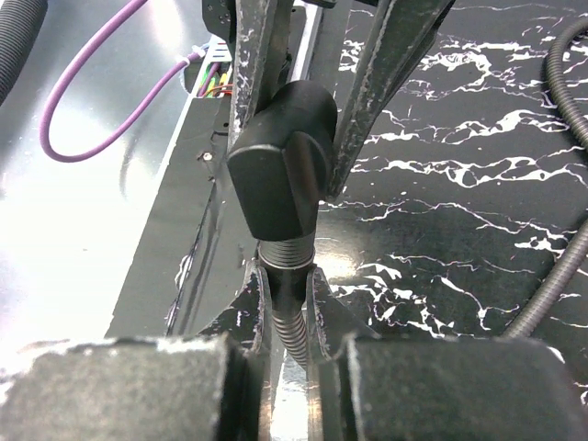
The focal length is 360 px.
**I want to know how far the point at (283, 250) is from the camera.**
12.4 cm

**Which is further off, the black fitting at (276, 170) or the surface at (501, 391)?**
the black fitting at (276, 170)

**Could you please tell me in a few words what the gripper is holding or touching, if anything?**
Apparently a dark ribbed hose

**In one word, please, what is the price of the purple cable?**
Unknown

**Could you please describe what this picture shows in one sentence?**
A close-up from a gripper's camera shows a black fitting with a ribbed hose in front of a black surface with white marble-like veins, with a purple cable and a shiny metallic surface on the left.

